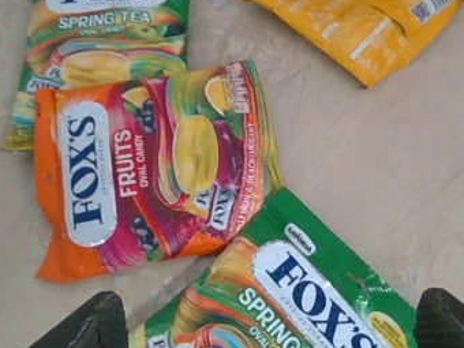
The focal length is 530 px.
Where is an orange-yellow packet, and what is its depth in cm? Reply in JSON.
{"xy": [369, 4], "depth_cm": 42.0}
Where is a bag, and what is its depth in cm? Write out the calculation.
Pixel: (153, 168)
Edges: (37, 187), (275, 155)
Span in the image = √((275 - 37)² + (187 - 155)²) = 240 px
True span ≈ 16.2 cm
Distance = focal length · true span / span in the image = 530 · 16.2 / 240 = 35.8 cm
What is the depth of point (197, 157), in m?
0.35
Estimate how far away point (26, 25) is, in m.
0.45
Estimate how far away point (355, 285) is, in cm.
32.2
